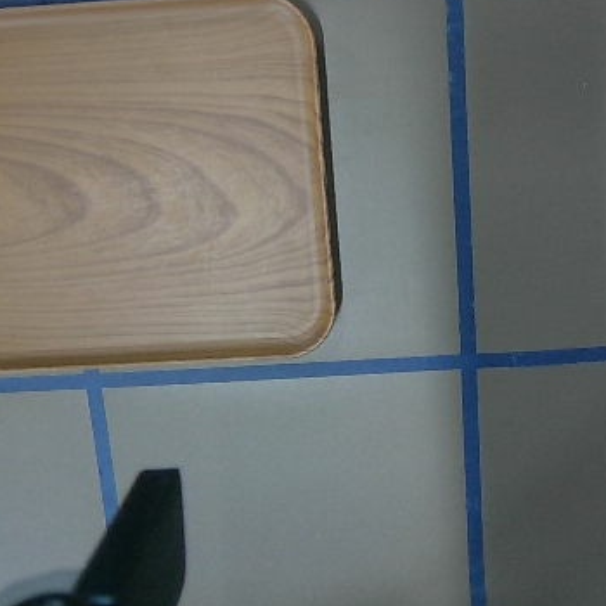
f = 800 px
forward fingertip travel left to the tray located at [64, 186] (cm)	33
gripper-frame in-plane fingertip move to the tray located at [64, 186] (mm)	192 to the left, then 30 up
